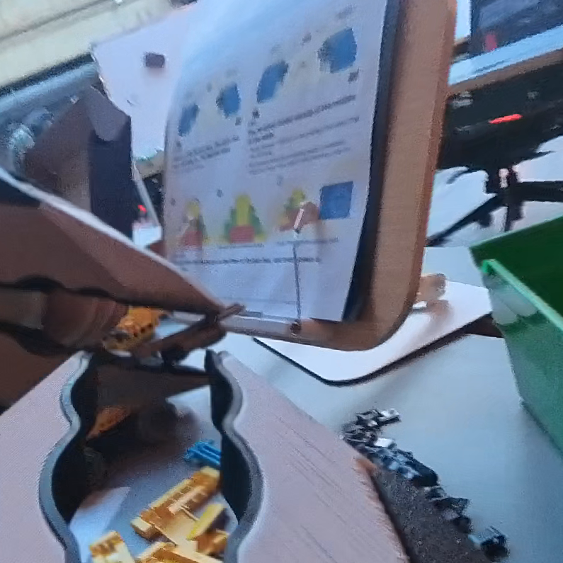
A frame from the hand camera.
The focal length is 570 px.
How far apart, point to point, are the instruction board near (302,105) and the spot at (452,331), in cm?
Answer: 21.1
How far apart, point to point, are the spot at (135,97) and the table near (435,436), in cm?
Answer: 319.2
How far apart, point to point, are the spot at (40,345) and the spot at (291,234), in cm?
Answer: 31.3
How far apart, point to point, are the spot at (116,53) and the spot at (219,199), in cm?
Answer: 296.2
